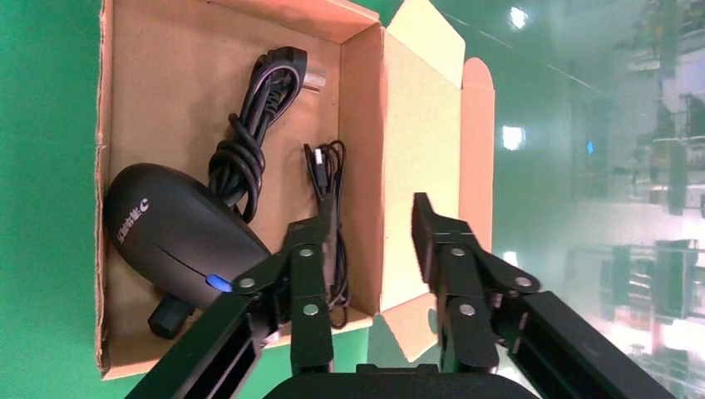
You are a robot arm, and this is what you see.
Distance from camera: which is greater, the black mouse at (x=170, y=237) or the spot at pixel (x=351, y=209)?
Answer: The spot at pixel (x=351, y=209).
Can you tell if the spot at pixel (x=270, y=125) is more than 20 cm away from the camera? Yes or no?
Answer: Yes.
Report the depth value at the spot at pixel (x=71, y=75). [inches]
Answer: ~8.2 in.
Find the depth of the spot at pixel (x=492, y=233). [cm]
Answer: ~46.7 cm.
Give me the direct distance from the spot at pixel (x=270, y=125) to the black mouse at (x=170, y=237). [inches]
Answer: ~3.9 in.
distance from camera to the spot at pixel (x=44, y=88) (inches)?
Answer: ~7.9 in.
